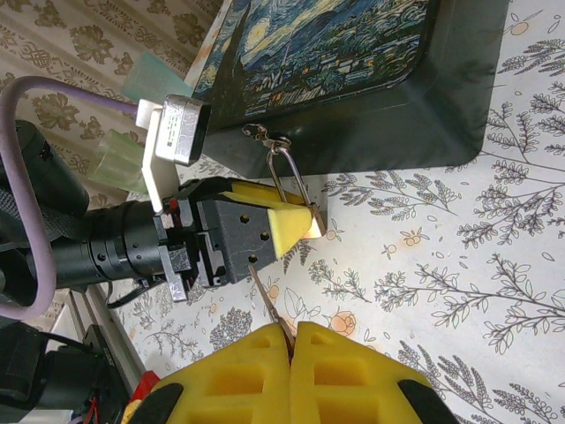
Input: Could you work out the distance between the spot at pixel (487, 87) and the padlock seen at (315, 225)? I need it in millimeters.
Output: Best guess: 138 mm.
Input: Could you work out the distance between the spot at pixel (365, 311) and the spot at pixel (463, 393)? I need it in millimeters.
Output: Best guess: 68 mm.
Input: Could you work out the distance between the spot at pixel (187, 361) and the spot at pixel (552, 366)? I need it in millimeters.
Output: Best guess: 284 mm.
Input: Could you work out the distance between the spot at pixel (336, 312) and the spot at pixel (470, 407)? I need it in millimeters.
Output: Best guess: 91 mm.
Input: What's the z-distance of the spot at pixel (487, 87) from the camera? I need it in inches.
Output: It's about 8.0 in away.
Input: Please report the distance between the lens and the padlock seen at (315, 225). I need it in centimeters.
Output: I'd say 25.1 cm.
